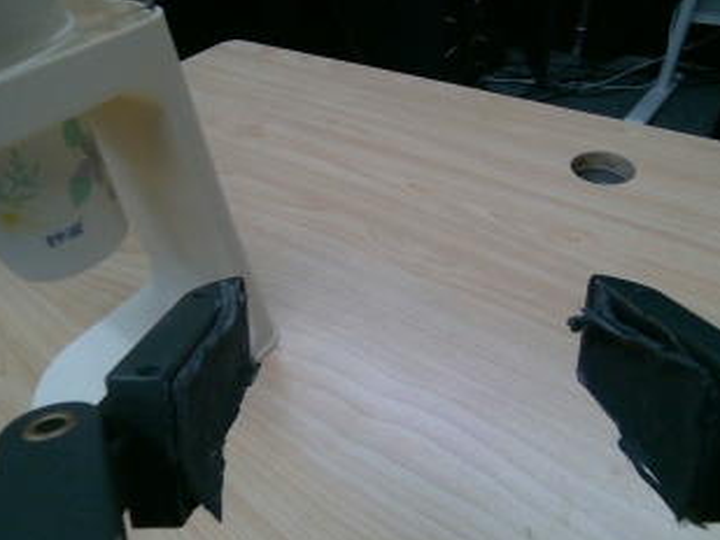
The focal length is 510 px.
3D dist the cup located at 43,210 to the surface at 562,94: 77.7 inches
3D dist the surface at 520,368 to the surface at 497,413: 1.3 inches
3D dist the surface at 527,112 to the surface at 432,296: 10.3 inches
